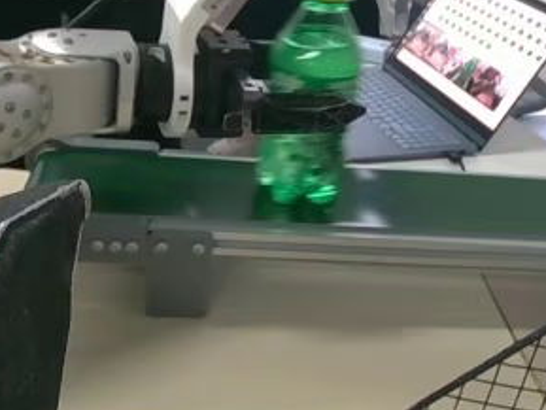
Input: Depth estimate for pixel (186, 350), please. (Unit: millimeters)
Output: 432 millimetres.
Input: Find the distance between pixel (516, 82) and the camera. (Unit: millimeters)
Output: 985 millimetres.
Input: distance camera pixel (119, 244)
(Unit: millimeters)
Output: 470 millimetres.
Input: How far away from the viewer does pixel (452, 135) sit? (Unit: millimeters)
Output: 997 millimetres.
